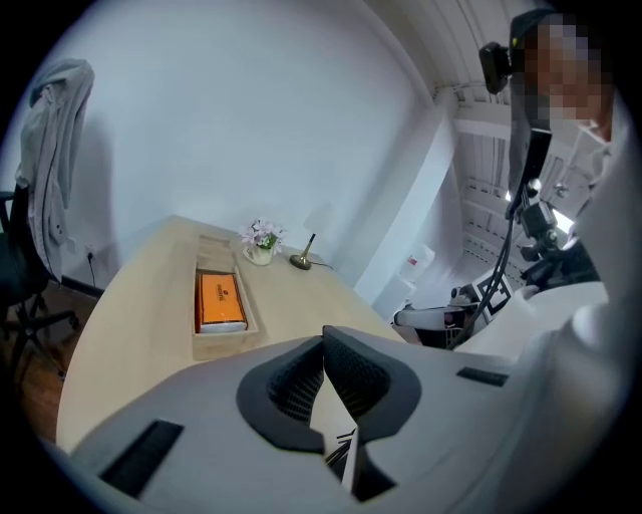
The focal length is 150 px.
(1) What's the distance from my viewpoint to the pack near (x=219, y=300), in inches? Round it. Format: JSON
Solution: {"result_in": 10}
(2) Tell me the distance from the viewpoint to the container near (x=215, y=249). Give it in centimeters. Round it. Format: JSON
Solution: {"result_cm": 42}
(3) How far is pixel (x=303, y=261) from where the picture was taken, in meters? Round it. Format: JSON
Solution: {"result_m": 0.84}
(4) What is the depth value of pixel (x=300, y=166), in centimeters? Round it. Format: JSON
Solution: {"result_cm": 83}
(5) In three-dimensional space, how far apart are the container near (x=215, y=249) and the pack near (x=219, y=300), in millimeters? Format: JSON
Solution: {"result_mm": 239}
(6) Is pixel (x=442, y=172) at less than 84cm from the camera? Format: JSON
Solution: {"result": false}
